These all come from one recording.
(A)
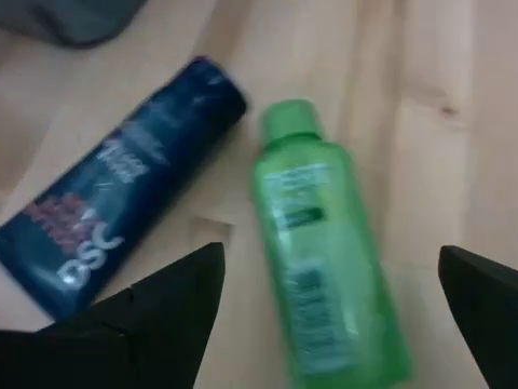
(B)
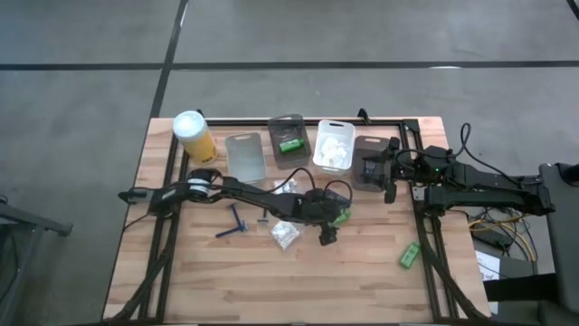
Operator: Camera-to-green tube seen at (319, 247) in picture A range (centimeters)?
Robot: About 10.3 centimetres from the camera.
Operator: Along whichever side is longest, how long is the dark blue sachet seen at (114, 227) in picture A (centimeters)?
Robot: 10.1 centimetres, roughly.
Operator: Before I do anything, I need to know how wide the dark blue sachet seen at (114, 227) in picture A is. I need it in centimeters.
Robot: 3.3 centimetres, roughly.
